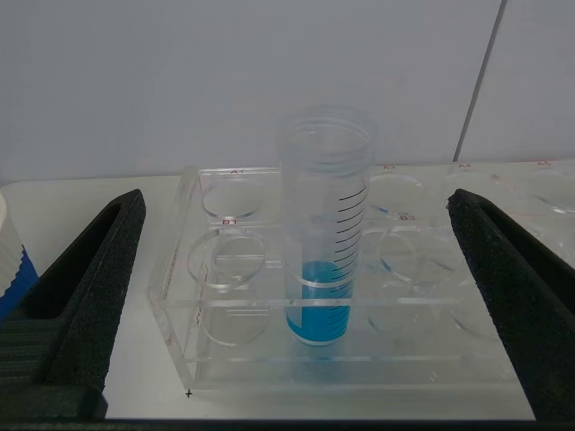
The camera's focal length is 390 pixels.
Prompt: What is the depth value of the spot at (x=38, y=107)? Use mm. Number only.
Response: 280

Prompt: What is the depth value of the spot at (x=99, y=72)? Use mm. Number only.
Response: 264

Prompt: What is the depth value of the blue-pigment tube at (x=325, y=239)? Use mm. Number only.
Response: 128

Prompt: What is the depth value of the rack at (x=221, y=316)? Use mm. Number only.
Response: 220

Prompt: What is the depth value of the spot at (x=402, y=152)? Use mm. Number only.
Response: 324

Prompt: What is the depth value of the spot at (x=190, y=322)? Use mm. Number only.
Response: 218

